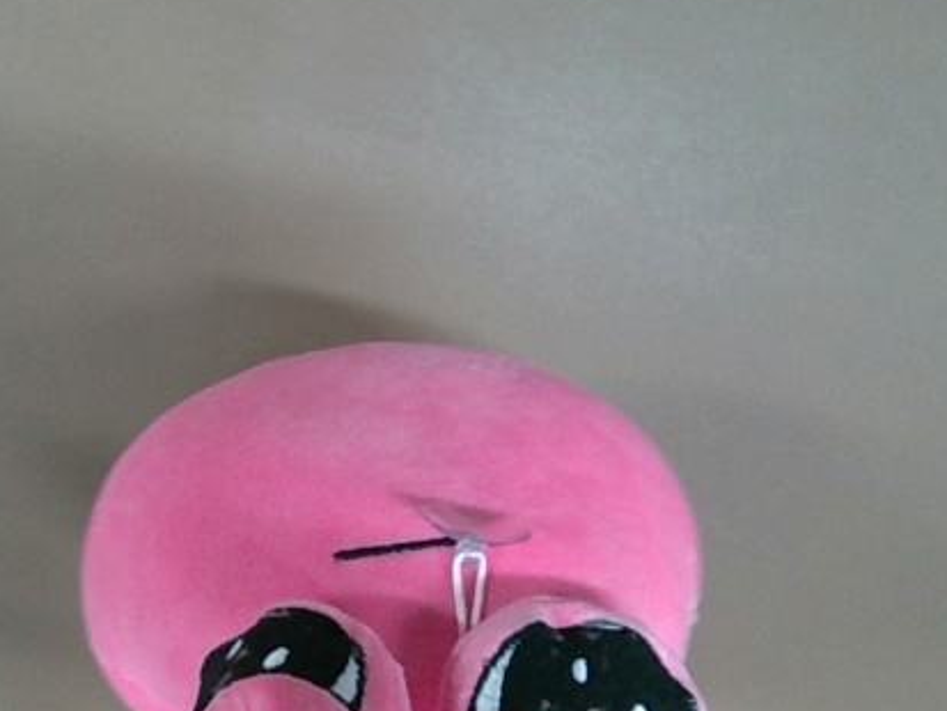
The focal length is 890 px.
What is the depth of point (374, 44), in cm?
39.7
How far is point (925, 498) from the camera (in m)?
0.451
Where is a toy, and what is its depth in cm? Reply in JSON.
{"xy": [407, 560], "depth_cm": 21.3}
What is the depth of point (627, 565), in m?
0.222
